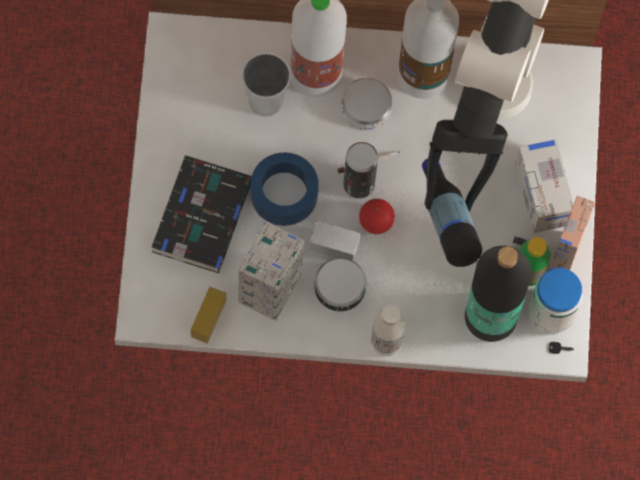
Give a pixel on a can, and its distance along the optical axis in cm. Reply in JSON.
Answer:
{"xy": [360, 170], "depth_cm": 446.4}

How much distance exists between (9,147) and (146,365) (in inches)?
20.68

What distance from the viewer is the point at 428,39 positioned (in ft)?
14.51

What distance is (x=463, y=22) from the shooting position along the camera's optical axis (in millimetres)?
4913

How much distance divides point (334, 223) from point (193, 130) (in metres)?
0.29

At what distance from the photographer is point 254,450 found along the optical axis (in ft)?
17.12

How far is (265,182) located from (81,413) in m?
0.85

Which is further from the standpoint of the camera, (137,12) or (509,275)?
(137,12)

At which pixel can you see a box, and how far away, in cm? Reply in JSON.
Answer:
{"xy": [544, 185], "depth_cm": 451.8}

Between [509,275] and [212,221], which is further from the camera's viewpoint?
[212,221]

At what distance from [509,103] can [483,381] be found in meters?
0.83

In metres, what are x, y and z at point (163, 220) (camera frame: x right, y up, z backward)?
(-0.259, 0.032, -4.540)

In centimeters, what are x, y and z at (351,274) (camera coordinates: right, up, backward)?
(5.2, -5.7, -450.7)

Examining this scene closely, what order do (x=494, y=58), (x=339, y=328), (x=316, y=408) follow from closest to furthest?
(x=494, y=58)
(x=339, y=328)
(x=316, y=408)

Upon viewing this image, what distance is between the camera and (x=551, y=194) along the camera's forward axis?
4.51m

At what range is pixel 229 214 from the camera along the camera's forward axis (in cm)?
454.6

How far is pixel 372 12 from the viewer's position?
16.081 ft

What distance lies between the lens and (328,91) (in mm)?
4635

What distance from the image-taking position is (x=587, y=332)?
4521mm
